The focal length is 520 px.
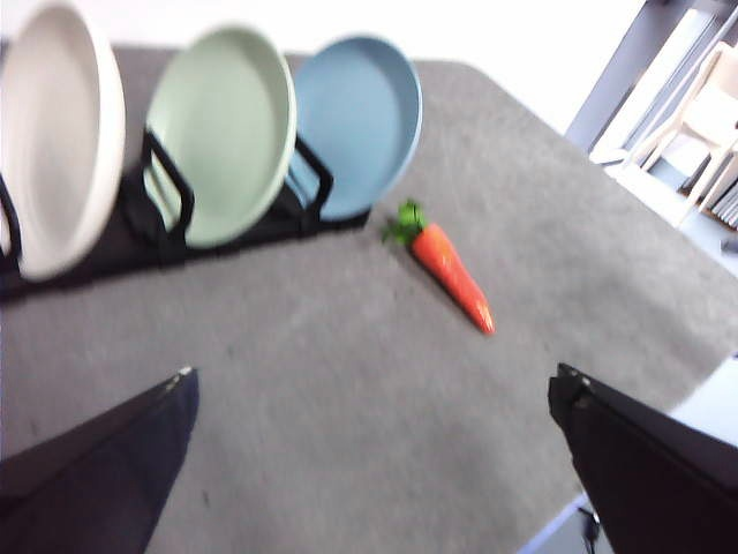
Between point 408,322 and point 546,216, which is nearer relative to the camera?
point 408,322

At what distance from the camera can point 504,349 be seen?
0.568 meters

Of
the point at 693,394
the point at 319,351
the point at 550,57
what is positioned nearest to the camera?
the point at 319,351

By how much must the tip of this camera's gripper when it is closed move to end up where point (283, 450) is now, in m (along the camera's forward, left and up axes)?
(0.273, 0.073, -0.107)

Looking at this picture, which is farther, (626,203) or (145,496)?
(626,203)

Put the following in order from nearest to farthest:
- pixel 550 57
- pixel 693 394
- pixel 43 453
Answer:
pixel 43 453 < pixel 693 394 < pixel 550 57

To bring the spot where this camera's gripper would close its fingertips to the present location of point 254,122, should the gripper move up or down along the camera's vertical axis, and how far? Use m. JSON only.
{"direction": "up", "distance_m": 0.173}

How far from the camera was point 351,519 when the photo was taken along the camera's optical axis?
0.387 meters

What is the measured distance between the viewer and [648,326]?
0.691m

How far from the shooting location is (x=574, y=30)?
1403 millimetres

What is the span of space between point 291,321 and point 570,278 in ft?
1.326

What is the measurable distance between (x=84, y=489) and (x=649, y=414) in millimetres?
103

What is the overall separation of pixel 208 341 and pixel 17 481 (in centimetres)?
38.6

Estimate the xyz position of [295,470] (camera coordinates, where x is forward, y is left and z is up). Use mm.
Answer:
(398, 62, -146)

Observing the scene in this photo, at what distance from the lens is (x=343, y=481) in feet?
1.327

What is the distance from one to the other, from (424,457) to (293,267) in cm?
23.4

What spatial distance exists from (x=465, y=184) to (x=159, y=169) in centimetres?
43.9

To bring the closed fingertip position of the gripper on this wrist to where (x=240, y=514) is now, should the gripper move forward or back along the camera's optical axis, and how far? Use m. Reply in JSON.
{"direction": "forward", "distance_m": 0.233}

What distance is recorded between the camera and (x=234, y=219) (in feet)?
1.577

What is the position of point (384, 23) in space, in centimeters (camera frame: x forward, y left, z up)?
(101.1, -1.3, 48.9)

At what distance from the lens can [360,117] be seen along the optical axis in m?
0.586

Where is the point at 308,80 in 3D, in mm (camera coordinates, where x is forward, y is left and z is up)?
(609, 80, 229)

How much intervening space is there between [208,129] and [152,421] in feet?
1.536

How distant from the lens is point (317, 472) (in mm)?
403

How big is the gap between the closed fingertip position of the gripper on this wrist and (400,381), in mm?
363

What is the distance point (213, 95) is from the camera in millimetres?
516

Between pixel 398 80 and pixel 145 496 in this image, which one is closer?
pixel 145 496
